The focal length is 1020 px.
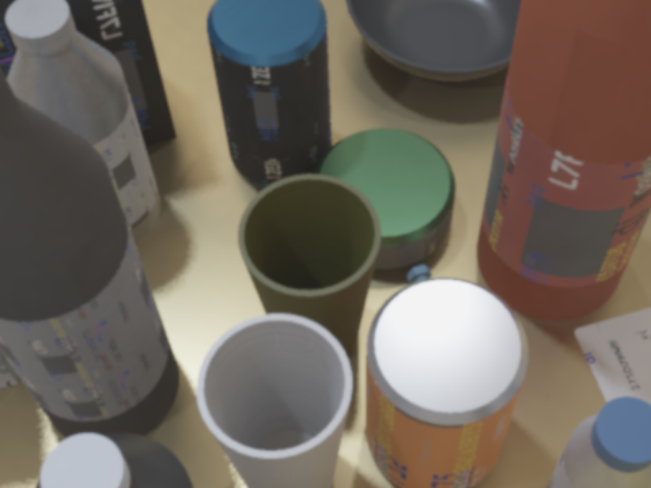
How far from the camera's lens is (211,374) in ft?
1.52

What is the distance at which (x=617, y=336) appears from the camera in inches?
22.95

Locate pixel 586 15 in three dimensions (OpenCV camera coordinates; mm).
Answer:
(102, -89, 394)

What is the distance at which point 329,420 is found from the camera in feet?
1.69

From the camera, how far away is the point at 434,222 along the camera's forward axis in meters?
0.59

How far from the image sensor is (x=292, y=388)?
1.699ft

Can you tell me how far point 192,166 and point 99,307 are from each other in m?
0.23

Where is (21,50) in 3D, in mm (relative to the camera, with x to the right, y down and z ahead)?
(-147, -94, 499)

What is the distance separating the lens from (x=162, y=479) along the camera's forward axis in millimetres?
414

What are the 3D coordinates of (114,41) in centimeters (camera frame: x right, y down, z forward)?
(-11.8, -11.4, 57.9)

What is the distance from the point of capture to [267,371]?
503 millimetres

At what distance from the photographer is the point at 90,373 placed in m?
0.48

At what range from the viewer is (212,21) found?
0.56 meters
